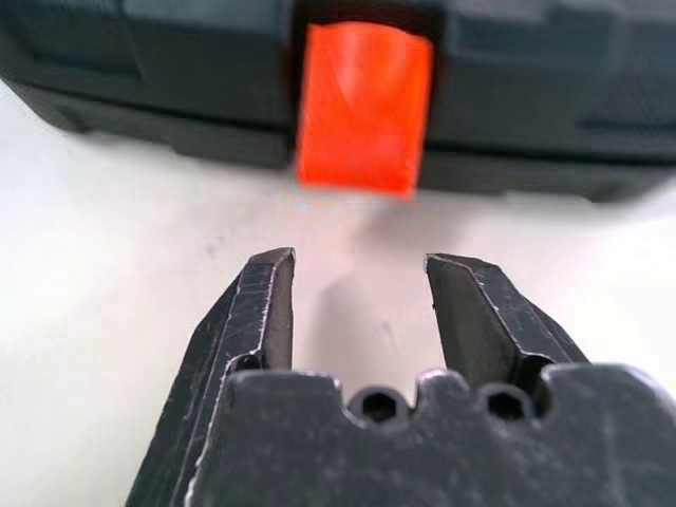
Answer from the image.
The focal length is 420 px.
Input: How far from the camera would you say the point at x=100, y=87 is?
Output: about 11.2 cm
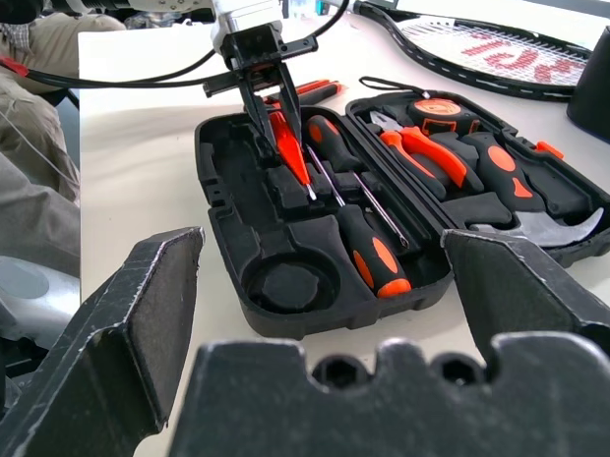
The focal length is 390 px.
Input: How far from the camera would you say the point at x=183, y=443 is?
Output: about 4.1 cm
